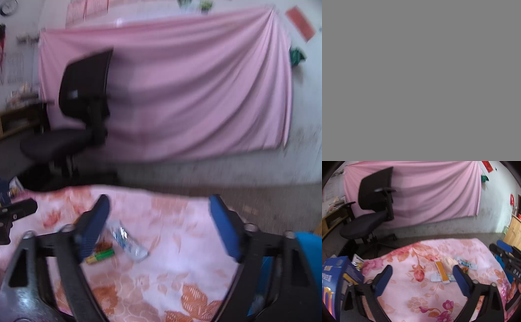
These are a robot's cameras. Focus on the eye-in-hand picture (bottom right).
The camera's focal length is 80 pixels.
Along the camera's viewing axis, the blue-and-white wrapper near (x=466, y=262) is 19cm out.
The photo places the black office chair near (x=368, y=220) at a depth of 40cm.
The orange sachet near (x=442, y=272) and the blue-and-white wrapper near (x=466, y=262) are 9cm apart.
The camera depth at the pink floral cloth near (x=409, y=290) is 12cm.
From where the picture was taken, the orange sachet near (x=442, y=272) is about 16cm away.
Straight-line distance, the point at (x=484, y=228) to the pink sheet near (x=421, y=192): 150cm.
